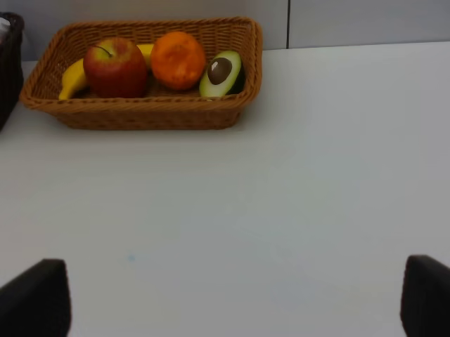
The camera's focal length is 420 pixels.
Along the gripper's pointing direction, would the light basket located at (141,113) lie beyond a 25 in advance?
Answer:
Nope
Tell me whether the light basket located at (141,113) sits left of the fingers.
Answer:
Yep
